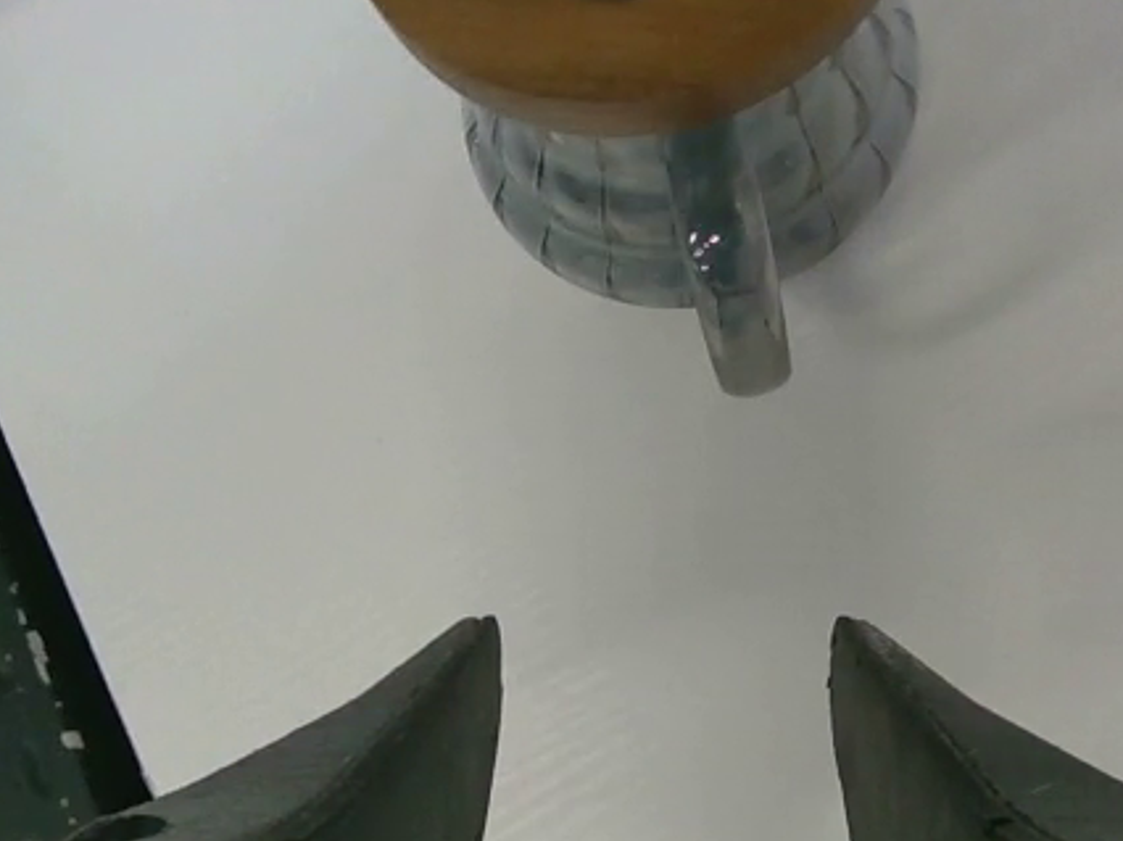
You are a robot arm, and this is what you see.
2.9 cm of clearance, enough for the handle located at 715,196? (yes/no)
Yes.

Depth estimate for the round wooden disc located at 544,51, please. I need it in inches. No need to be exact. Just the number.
6

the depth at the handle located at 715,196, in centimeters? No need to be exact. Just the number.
17

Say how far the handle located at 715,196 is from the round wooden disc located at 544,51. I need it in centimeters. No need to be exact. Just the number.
4

